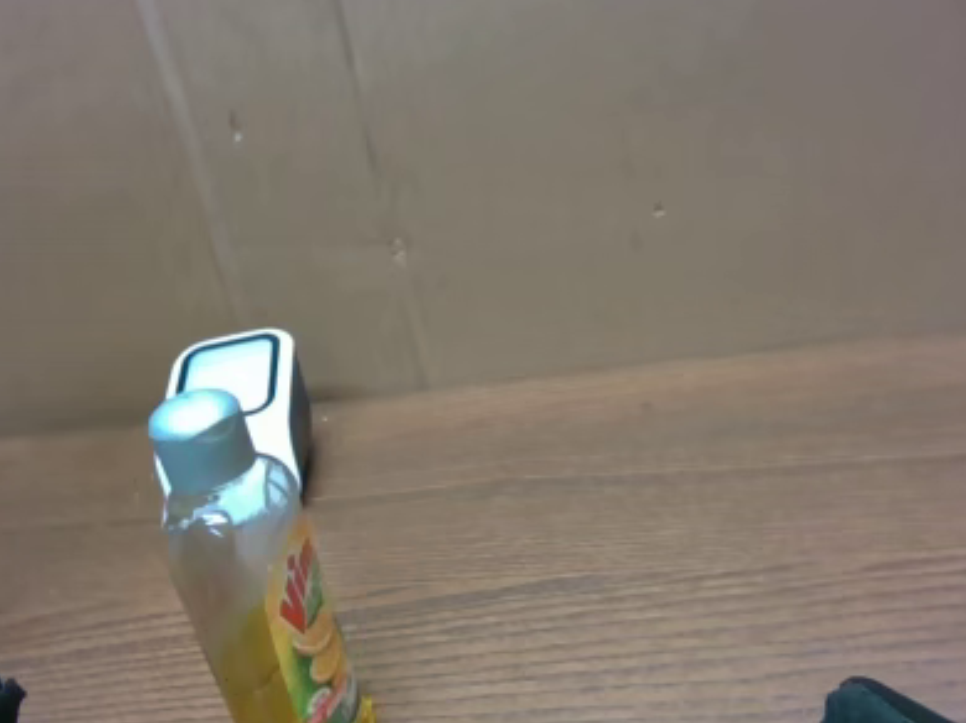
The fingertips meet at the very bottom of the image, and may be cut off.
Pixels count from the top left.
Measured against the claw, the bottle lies left.
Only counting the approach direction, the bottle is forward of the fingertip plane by 5.9 inches.
